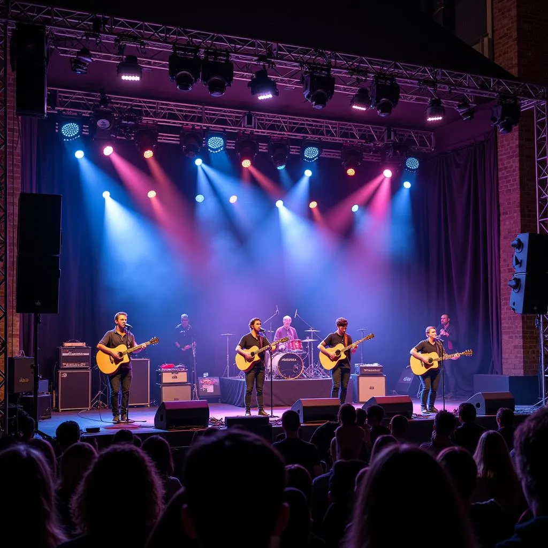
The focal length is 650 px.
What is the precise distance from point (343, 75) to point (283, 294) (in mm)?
7043

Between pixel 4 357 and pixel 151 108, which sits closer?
pixel 4 357

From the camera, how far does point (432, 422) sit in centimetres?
1064

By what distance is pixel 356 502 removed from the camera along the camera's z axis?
1.62 meters

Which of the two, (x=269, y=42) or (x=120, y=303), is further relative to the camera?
(x=120, y=303)

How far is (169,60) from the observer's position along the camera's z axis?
1044 cm

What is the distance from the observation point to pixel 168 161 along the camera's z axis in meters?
16.5

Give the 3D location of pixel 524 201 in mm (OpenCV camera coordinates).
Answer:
(5394, -1560, 14086)

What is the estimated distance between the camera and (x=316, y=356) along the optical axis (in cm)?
1712

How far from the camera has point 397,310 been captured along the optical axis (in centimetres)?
1858

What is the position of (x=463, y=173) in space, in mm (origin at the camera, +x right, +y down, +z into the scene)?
(4835, -2578, 16734)

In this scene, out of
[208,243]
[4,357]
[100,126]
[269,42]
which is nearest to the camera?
[4,357]

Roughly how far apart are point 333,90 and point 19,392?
23.0 feet

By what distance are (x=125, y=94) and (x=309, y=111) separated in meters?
4.42

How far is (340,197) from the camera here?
18297 mm

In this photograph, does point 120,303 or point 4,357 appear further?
point 120,303

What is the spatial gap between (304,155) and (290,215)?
243 centimetres

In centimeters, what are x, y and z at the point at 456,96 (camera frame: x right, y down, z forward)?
(406, -395, 1455)

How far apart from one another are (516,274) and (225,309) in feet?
26.1

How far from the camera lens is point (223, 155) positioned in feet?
55.8

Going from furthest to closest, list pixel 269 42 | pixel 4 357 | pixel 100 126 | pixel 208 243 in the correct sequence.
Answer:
1. pixel 208 243
2. pixel 100 126
3. pixel 269 42
4. pixel 4 357

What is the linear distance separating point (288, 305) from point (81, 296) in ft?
18.1

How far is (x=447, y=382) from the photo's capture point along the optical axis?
1608cm
